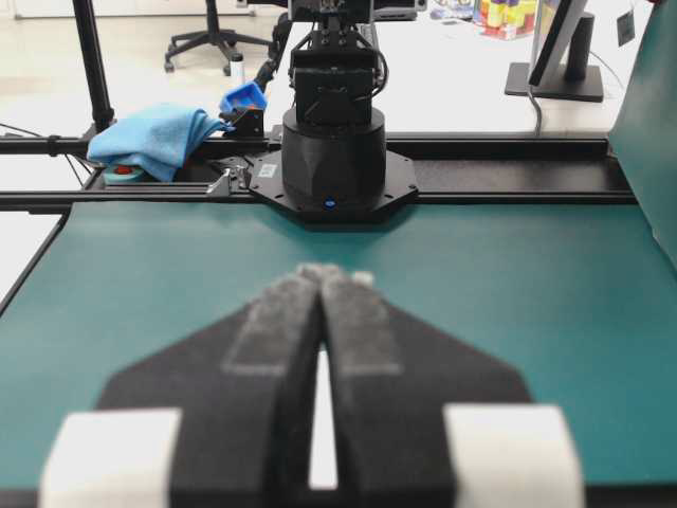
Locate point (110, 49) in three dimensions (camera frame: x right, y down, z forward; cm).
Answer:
(-139.2, -133.5, 426.2)

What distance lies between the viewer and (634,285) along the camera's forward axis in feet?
2.242

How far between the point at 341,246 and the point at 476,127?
0.405 m

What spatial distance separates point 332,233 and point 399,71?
0.627 metres

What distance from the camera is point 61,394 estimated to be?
550 mm

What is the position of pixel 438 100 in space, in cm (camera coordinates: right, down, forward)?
(17.4, -27.5, 114.9)

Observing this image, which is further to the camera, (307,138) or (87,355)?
(307,138)

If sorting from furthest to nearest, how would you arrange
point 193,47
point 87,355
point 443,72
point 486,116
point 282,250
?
point 193,47, point 443,72, point 486,116, point 282,250, point 87,355

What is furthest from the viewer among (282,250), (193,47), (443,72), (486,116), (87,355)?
(193,47)

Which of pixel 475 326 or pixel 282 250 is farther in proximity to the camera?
pixel 282 250

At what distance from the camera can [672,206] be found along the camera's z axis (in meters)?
0.714

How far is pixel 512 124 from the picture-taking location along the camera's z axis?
1051 mm

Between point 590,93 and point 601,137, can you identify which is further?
point 590,93

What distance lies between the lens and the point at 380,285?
68.2 centimetres

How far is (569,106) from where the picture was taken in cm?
112.3

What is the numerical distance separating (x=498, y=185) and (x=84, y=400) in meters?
0.549

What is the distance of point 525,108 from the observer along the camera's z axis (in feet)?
3.656

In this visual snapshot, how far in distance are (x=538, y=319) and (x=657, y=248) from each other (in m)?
0.203

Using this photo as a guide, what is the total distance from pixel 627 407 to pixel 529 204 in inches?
13.19

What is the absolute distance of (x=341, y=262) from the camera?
71.7 centimetres

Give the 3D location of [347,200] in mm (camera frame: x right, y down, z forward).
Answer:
(15, -73, 787)

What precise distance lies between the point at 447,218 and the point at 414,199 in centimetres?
4.9

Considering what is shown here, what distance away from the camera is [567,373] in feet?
1.886
